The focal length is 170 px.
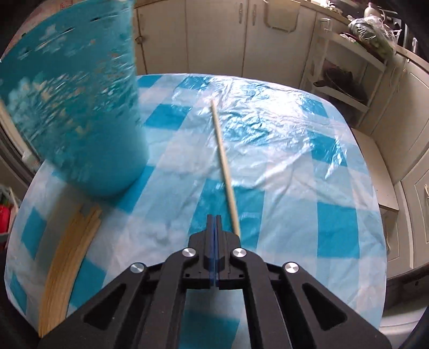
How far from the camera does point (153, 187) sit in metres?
0.145

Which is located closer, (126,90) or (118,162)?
(126,90)

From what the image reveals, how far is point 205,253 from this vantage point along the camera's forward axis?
80 mm

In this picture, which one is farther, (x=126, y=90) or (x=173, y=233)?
(x=173, y=233)

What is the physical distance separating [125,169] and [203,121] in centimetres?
11.4

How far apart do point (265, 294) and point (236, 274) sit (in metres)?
0.021

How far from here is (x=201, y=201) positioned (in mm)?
139

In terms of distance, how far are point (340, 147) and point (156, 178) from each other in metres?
0.239

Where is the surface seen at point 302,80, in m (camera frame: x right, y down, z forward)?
(0.524, -0.595, 0.752)

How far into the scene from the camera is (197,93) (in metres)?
0.239

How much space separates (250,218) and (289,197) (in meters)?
0.045

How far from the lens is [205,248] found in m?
0.085

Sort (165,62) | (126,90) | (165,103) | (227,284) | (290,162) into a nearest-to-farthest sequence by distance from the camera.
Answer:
(227,284)
(126,90)
(290,162)
(165,103)
(165,62)

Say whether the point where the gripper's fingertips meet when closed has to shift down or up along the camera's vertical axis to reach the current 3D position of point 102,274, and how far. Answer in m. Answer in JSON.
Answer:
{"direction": "down", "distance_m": 0.042}

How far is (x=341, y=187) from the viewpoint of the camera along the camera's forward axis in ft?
0.474

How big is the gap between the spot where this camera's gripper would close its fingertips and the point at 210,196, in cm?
2.6

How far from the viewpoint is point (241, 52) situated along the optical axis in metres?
0.746

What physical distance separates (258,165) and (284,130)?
0.248 ft

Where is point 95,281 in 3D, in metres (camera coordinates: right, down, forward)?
(-0.101, 0.085, 0.091)

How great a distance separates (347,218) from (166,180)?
0.608 feet

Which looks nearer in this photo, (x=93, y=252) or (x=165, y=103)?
(x=93, y=252)

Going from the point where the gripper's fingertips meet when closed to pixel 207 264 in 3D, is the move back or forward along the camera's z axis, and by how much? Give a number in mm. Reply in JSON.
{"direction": "back", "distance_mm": 55}

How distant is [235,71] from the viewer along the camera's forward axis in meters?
0.869

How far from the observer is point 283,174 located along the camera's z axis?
0.155 m

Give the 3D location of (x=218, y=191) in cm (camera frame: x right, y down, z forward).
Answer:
(0.3, 0.9, 14.4)

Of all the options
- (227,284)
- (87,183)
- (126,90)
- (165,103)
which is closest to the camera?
(227,284)

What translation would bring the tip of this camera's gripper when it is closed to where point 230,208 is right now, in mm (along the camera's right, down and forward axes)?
(12, -13, 5)
